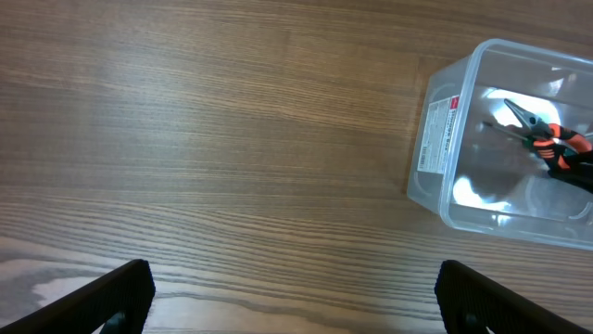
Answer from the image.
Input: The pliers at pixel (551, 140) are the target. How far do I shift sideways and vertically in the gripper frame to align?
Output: To center the pliers at pixel (551, 140) on the tool axis, the gripper moves 32.5 cm right and 6.3 cm down.
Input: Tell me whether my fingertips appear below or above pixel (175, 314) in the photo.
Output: The fingertips appear above pixel (175, 314) in the photo.
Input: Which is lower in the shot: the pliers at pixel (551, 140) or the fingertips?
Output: The fingertips are lower in the shot.
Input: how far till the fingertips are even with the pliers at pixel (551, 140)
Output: The approach-axis offset between the TCP and the pliers at pixel (551, 140) is 28.6 cm.
